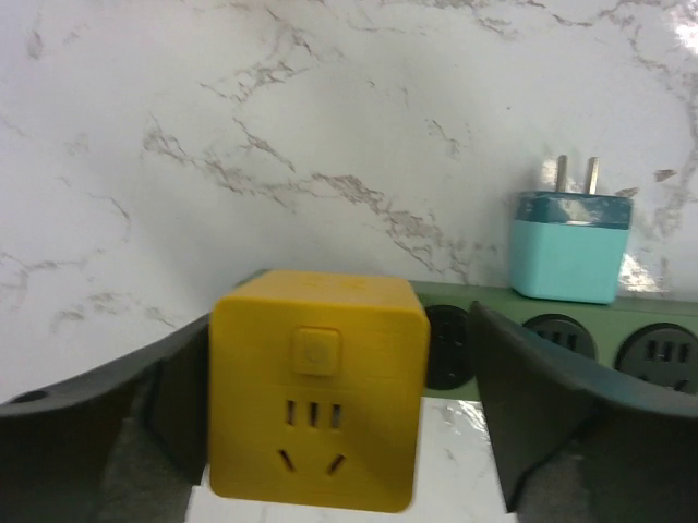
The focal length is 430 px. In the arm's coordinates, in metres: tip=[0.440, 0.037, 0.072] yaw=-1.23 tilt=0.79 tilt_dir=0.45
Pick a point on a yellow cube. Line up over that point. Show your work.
Yellow cube: at (319, 354)
Going straight down, the gripper lands at: (350, 316)
Gap right in the picture ≈ -0.003 m
Gap up in the picture ≈ -0.001 m
Picture right, in the arm's axes = (cos(yaw), sin(yaw)) = (cos(-1.23), sin(-1.23)) = (0.334, -0.942)
Picture up, in the arm's axes = (-sin(yaw), cos(yaw)) = (0.942, 0.334)
Move = gap right × picture right + gap up × picture up = -0.003 × (0.334, -0.942) + (-0.001) × (0.942, 0.334) = (-0.002, 0.002) m
Goal = tip + move = (0.440, 0.037) + (-0.002, 0.002) = (0.438, 0.039) m
Length of the move = √((-0.002)² + 0.002²) = 0.003 m
Lined up to begin with (within 0.02 m)? 0.003 < 0.02, so yes
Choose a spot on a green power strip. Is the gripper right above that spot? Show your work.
Green power strip: at (612, 324)
Going straight down, the gripper lands at: (350, 316)
Gap right in the picture ≈ 0.104 m
Gap up in the picture ≈ -0.009 m
Picture right, in the arm's axes = (cos(yaw), sin(yaw)) = (cos(-1.23), sin(-1.23)) = (0.334, -0.942)
Picture up, in the arm's axes = (-sin(yaw), cos(yaw)) = (0.942, 0.334)
Move = gap right × picture right + gap up × picture up = 0.104 × (0.334, -0.942) + (-0.009) × (0.942, 0.334) = (0.026, -0.101) m
Goal = tip + move = (0.440, 0.037) + (0.026, -0.101) = (0.466, -0.064) m
Length of the move = √(0.026² + (-0.101)²) = 0.104 m
Lined up (within 0.02 m)? 0.104 ≥ 0.02, so no
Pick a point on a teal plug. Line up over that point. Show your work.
Teal plug: at (568, 234)
Going straight down, the gripper lands at: (350, 316)
Gap right in the picture ≈ 0.084 m
Gap up in the picture ≈ 0.027 m
Picture right, in the arm's axes = (cos(yaw), sin(yaw)) = (cos(-1.23), sin(-1.23)) = (0.334, -0.942)
Picture up, in the arm's axes = (-sin(yaw), cos(yaw)) = (0.942, 0.334)
Move = gap right × picture right + gap up × picture up = 0.084 × (0.334, -0.942) + 0.027 × (0.942, 0.334) = (0.053, -0.070) m
Goal = tip + move = (0.440, 0.037) + (0.053, -0.070) = (0.493, -0.033) m
Length of the move = √(0.053² + (-0.070)²) = 0.088 m
Lined up to begin with (within 0.02 m)? 0.088 ≥ 0.02, so no
